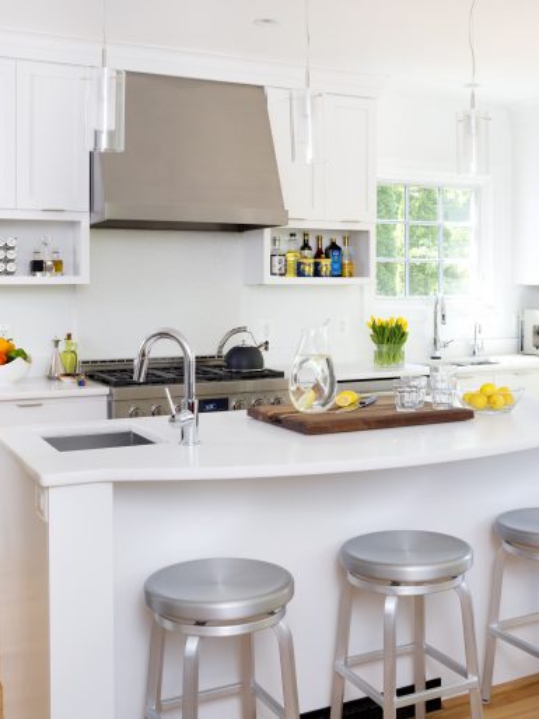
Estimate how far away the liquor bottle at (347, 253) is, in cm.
573.4
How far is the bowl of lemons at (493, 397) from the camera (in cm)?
322.9
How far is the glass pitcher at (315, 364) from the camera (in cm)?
297.7
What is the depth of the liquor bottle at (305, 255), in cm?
552.3
